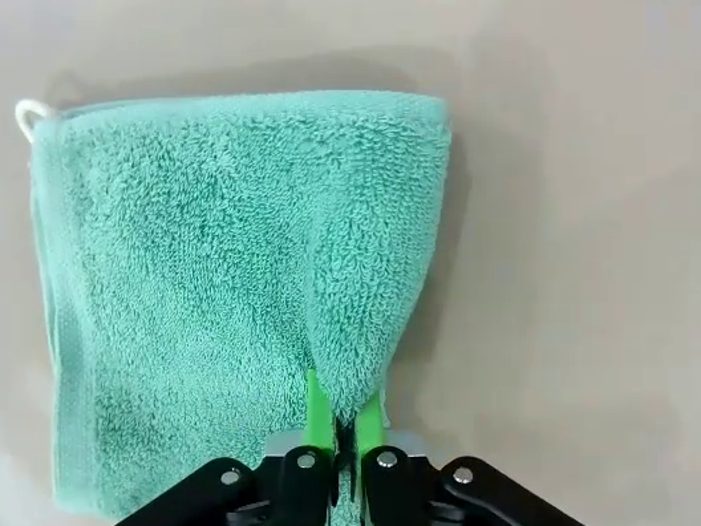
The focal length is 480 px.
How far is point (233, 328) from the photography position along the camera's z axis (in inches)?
6.19

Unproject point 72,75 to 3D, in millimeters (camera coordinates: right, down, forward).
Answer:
(-118, -81, 170)

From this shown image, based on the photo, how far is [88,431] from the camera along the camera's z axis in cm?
17.8

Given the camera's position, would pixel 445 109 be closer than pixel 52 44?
Yes

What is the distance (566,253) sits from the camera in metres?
0.140

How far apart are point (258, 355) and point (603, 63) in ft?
0.473

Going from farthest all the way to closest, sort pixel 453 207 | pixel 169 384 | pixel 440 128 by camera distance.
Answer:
pixel 169 384 > pixel 453 207 > pixel 440 128

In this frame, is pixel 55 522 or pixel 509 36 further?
pixel 55 522

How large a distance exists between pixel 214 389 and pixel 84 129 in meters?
0.106

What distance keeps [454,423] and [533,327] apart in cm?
4.7

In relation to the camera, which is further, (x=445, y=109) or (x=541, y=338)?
(x=541, y=338)

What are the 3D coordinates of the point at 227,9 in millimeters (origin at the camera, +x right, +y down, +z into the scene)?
(-42, -88, 147)

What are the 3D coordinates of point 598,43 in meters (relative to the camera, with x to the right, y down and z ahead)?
(0.074, -0.065, 0.120)

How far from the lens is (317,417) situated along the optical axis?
12.4 centimetres

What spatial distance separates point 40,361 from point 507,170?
0.830 ft

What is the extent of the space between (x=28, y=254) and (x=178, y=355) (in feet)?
0.381

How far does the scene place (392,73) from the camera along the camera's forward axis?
5.50 inches

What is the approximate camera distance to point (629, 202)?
0.427ft

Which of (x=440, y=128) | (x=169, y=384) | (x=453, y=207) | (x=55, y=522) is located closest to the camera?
(x=440, y=128)

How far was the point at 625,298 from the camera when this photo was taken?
0.453 feet

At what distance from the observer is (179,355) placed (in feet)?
0.539

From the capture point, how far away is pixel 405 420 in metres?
0.173

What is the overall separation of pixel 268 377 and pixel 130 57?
132 mm
